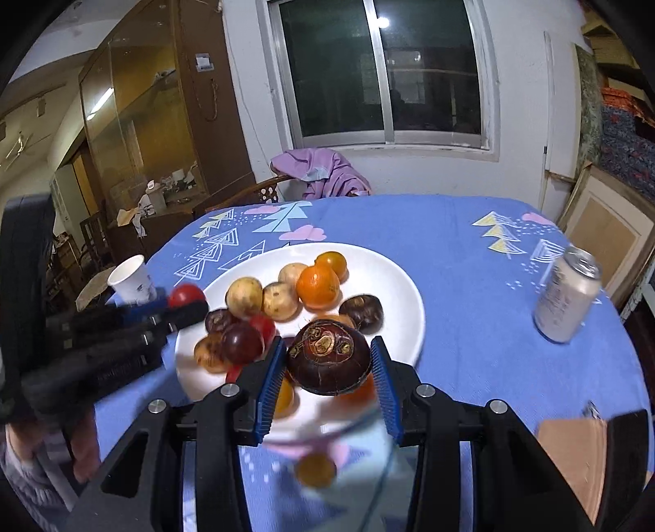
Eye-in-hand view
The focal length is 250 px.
Out of the dark purple-brown round fruit at pixel column 328, row 355 and the small tan fruit at pixel column 314, row 469, the one further from the camera is the small tan fruit.
The real-world width of the dark purple-brown round fruit at pixel column 328, row 355 is close to 4.1 centimetres.
